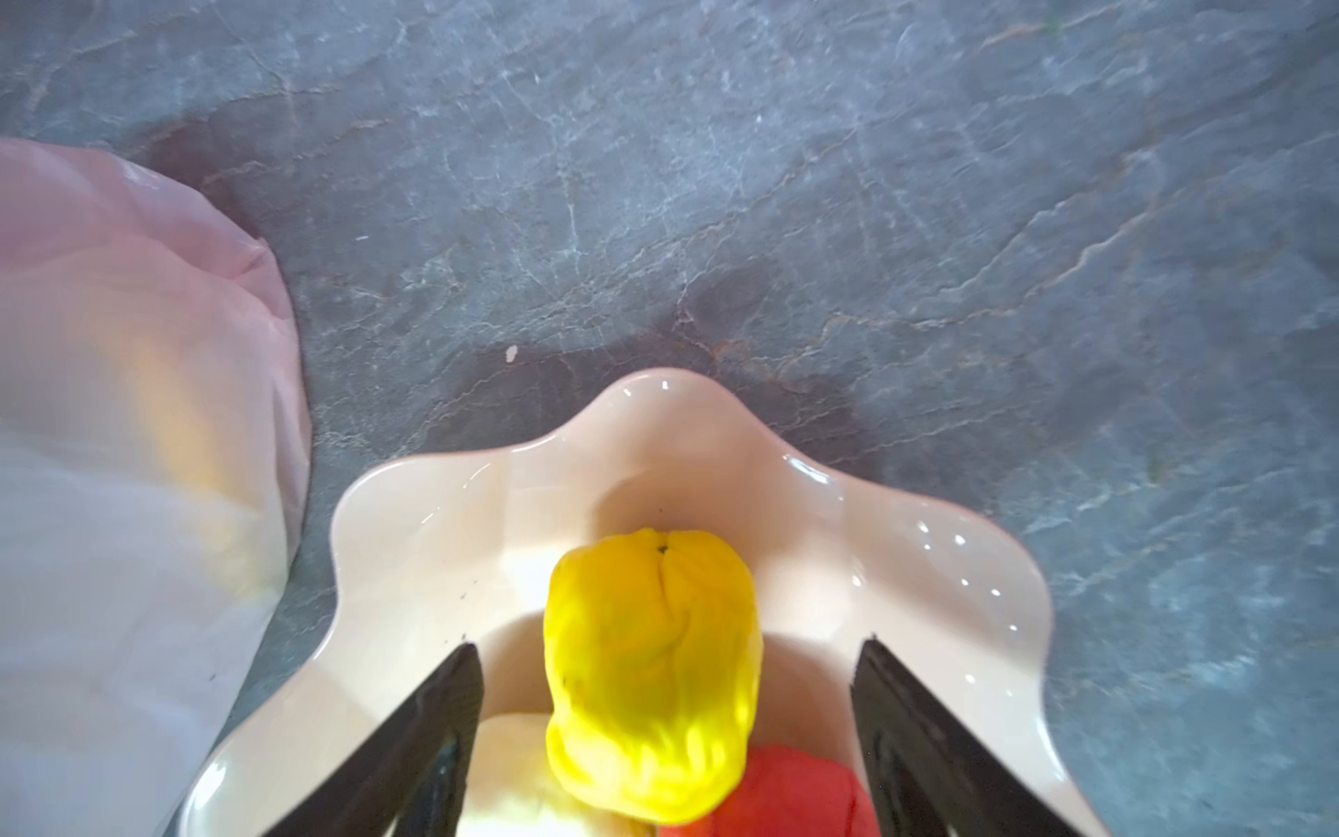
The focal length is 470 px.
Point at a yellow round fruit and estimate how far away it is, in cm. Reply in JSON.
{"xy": [653, 635], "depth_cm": 11.5}
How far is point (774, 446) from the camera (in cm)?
13.9
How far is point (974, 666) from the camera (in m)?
0.127
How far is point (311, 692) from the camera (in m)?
0.150
